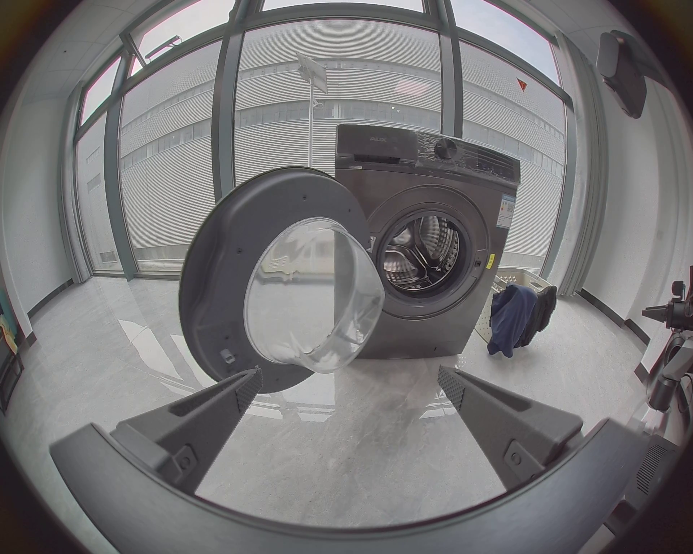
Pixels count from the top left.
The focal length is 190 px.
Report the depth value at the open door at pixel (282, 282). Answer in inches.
10.9 inches
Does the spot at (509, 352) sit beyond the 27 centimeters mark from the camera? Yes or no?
Yes
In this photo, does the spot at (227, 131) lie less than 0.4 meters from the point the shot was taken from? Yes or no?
No
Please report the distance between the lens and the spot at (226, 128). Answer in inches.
34.9 inches
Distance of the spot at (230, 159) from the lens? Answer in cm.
101.9 centimeters
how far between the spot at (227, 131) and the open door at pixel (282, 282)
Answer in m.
1.337 meters
